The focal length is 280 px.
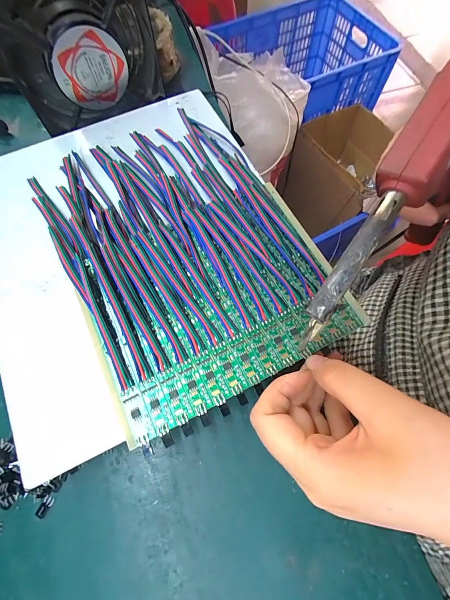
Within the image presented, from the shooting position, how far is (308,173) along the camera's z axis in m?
0.924

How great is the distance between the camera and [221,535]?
0.571 ft

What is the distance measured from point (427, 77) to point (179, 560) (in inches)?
91.89

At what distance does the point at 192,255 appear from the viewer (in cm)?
20.3

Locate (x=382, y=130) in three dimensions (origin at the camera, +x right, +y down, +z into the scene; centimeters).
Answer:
(57.6, -62.3, 103.9)

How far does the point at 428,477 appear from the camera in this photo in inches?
4.43

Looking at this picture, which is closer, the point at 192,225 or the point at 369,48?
the point at 192,225

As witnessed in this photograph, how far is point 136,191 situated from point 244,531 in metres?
0.239

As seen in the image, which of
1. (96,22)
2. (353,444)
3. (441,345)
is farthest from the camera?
(96,22)

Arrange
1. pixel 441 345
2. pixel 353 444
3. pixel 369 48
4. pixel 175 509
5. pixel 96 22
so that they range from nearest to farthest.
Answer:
pixel 353 444
pixel 441 345
pixel 175 509
pixel 96 22
pixel 369 48

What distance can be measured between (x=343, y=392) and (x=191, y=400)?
0.280 ft

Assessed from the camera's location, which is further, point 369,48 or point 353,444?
point 369,48

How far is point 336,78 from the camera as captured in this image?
2.953ft

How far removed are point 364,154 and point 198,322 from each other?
1.189m

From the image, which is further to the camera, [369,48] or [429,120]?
[369,48]

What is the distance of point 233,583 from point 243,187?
0.843 ft

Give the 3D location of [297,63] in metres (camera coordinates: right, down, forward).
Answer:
(0.316, -1.037, 1.242)

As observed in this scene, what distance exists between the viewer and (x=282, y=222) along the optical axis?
214 mm

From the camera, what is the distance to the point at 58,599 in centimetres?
16.4

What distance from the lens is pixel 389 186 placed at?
0.155 m

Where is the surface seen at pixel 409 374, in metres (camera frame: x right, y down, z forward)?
(0.146, 0.059, 0.223)

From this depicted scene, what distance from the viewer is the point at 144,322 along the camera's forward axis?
186 mm

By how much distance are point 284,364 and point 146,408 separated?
0.287ft
